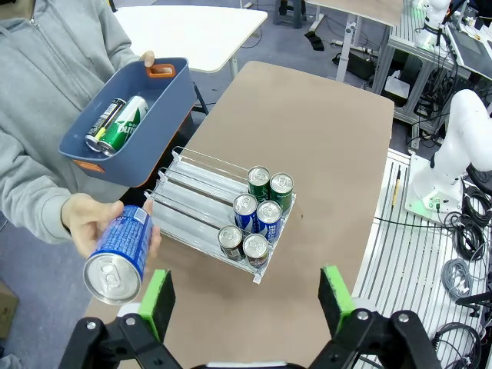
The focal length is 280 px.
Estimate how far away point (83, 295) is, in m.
1.452
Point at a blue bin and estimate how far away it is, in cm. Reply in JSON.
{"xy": [147, 136], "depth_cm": 49.2}
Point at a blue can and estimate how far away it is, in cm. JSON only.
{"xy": [269, 211], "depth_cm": 56.5}
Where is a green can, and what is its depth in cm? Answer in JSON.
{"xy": [118, 132], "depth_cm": 50.1}
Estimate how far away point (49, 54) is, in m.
0.430
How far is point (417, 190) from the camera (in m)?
0.832
